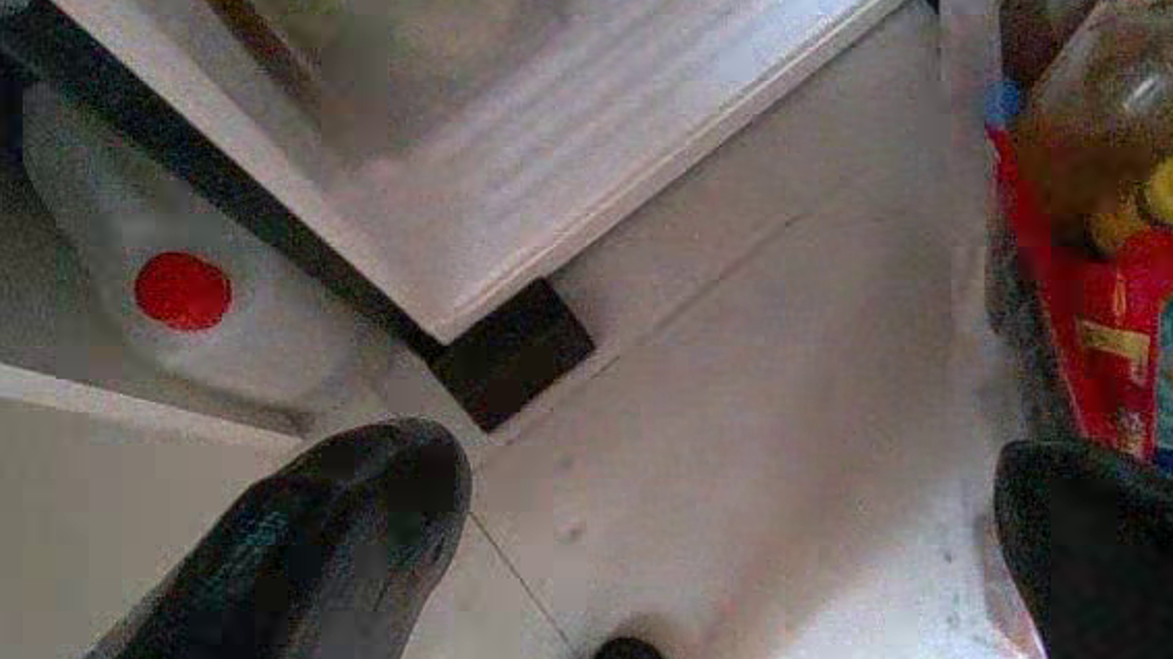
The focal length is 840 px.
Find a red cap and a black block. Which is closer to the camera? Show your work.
Red cap: pixel (189, 297), depth ≈ 43.9 cm
Black block: pixel (508, 349), depth ≈ 62.9 cm
Depths: 43.9 < 62.9
Closer: red cap
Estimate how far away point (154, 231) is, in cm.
43.2
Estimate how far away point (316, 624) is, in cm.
6.6
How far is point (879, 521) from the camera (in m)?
0.638
